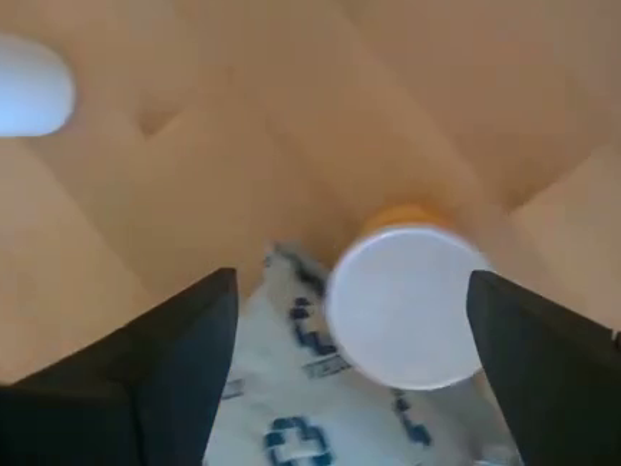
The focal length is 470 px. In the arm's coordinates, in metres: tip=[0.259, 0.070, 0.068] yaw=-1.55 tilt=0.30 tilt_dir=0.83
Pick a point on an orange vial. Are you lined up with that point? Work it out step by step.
Orange vial: pixel (405, 306)
Going straight down, the gripper lands at: (361, 278)
Error right in the picture ≈ 0.012 m
Error up in the picture ≈ -0.007 m
Picture right, in the arm's axes = (cos(yaw), sin(yaw)) = (cos(-1.55), sin(-1.55)) = (0.021, -1.000)
Picture up, in the arm's axes = (-sin(yaw), cos(yaw)) = (1.000, 0.021)
Move = error right × picture right + error up × picture up = 0.012 × (0.021, -1.000) + (-0.007) × (1.000, 0.021) = (-0.007, -0.012) m
Goal = tip + move = (0.259, 0.070) + (-0.007, -0.012) = (0.252, 0.058) m
Distance to move = √((-0.007)² + (-0.012)²) = 0.014 m
Lined up (within 0.02 m)? 0.014 < 0.02, so yes
